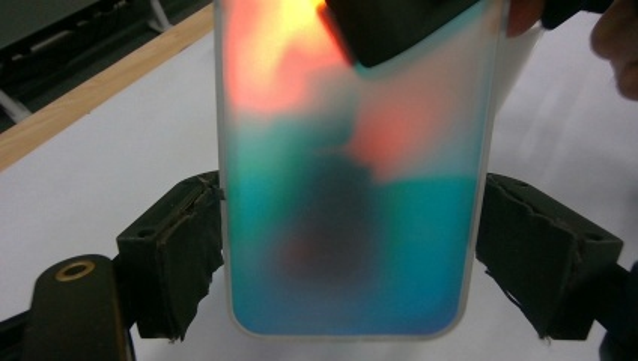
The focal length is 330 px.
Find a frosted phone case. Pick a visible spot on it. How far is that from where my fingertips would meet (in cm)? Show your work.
Where the fingertips would meet: pixel (346, 202), depth ≈ 11.4 cm
Frosted phone case: pixel (352, 140), depth ≈ 7.7 cm
Ahead = object depth − fingertip depth = 7.7 − 11.4 = -3.7 cm
Right of the fingertips ≈ -0.2 cm
Down from the fingertips ≈ -1.7 cm
Distance = √(ahead² + right² + down²) = √((-3.7)² + (-0.2)² + (-1.7)²) = 4.1 cm
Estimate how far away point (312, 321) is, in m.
0.089
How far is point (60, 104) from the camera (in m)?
0.391
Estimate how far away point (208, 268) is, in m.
0.081
